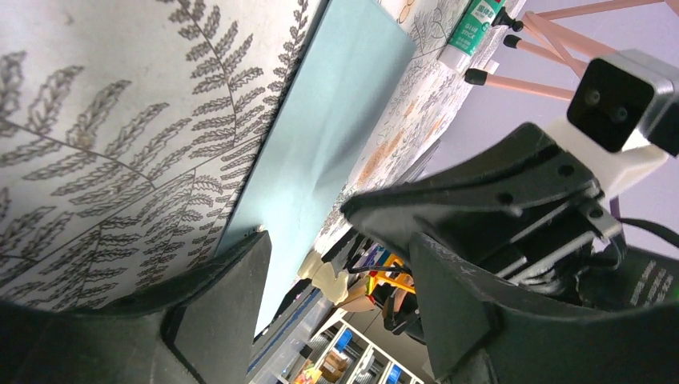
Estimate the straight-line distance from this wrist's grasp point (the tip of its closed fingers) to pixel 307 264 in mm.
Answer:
117

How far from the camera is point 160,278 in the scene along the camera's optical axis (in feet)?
0.338

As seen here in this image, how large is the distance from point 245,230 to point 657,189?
0.782m

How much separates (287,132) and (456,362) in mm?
85

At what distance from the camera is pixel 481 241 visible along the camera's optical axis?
0.193 metres

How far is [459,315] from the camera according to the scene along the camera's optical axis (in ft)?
0.278

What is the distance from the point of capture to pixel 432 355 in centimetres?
11.0

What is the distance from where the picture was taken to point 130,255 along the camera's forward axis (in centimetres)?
8.5

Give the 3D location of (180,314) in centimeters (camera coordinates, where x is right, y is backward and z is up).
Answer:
(-3.2, -6.8, -2.4)

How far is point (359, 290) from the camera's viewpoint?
0.945 m

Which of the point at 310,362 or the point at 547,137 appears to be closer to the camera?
the point at 547,137

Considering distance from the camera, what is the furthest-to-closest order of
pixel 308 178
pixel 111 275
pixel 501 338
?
pixel 308 178 > pixel 111 275 > pixel 501 338

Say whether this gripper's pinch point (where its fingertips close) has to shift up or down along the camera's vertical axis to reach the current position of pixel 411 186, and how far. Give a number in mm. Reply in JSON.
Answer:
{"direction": "up", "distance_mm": 24}

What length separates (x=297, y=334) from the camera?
516 millimetres

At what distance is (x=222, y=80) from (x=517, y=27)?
1.267 feet

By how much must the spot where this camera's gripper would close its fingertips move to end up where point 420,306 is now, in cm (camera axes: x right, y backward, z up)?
(3.1, 2.3, -2.2)

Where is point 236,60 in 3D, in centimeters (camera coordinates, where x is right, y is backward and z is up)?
(-2.3, -7.7, 3.0)

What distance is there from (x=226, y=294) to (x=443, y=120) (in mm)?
523

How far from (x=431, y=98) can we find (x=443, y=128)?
1.103 ft

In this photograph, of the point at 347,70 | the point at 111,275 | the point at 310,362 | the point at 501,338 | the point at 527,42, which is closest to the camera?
the point at 501,338

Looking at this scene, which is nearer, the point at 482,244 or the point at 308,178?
the point at 308,178

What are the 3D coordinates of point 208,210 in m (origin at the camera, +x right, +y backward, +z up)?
(-0.040, -0.104, -0.004)

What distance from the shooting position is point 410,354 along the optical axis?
464.0 centimetres

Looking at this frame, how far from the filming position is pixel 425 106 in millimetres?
324

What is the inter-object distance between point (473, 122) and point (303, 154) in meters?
0.672

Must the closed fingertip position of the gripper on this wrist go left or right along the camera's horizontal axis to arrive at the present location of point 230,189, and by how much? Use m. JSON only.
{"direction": "left", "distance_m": 0.032}

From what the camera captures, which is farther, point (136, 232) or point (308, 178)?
point (308, 178)
